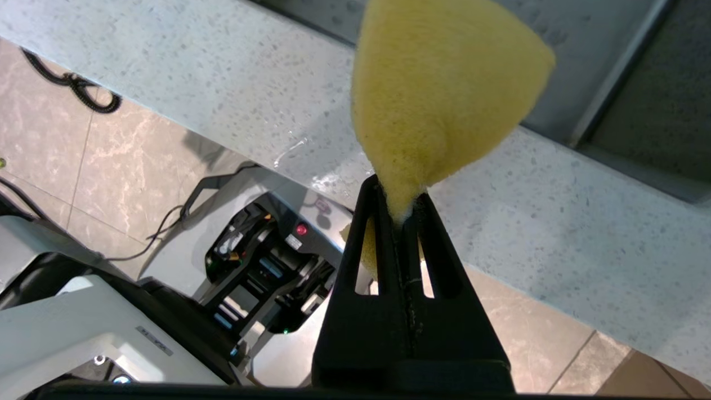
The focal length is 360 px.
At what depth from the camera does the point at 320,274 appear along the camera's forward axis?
1.09 metres

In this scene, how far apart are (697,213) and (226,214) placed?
975mm

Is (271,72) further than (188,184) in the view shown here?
No

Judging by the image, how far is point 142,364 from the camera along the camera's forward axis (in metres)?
0.31

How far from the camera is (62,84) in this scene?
4.219ft

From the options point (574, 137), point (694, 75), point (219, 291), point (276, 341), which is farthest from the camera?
point (276, 341)

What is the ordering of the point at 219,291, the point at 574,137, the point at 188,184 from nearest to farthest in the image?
the point at 574,137 → the point at 219,291 → the point at 188,184

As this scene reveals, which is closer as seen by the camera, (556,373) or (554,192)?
(554,192)

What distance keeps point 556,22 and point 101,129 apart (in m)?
1.45

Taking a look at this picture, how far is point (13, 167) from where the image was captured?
55.74 inches

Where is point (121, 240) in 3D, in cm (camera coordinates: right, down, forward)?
(-90.4, 15.5, 140.5)

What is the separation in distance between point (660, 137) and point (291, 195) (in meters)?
0.78

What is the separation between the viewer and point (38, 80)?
4.283 feet

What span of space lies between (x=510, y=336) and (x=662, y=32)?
3.524 feet

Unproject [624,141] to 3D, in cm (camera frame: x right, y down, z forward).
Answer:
(26.1, -5.7, 34.7)

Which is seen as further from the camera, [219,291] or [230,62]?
[219,291]

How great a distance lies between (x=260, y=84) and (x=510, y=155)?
7.08 inches

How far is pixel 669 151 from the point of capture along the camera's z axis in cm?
28.5

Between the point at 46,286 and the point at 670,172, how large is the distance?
1.809 feet

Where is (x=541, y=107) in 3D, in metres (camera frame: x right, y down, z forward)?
(0.224, -0.111, 0.434)

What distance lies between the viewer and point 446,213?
0.841 feet

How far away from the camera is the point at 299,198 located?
95.0cm

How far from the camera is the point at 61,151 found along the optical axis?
53.56 inches
